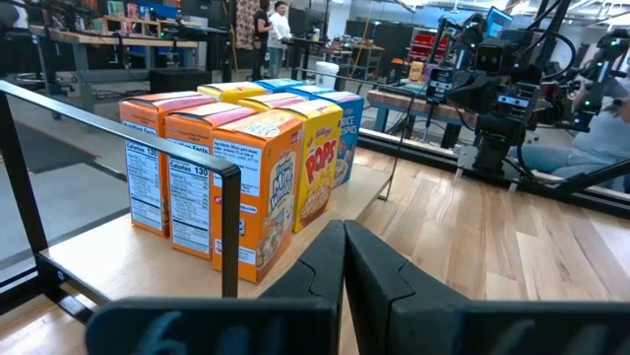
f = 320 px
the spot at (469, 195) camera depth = 23.8 in
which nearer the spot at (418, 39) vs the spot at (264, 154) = the spot at (264, 154)
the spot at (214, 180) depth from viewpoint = 9.6 in
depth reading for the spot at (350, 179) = 19.0 in
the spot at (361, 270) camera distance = 3.1 in
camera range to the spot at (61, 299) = 10.7 in
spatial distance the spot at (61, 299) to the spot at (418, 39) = 202.0 in
